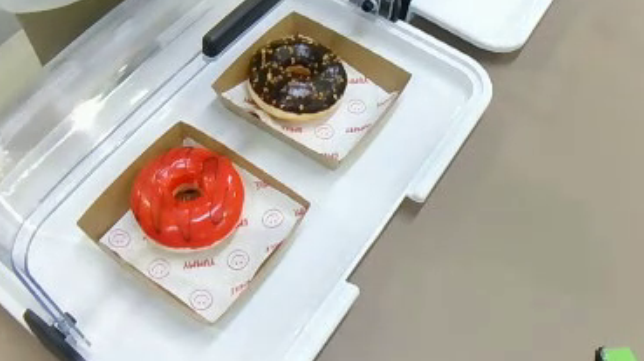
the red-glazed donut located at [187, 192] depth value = 49.8 centimeters
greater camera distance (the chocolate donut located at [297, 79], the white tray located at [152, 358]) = the chocolate donut
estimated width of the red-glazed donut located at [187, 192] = 9.0 centimeters
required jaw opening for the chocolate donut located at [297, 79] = 9.2 centimeters
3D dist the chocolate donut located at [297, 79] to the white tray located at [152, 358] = 27.9 centimeters
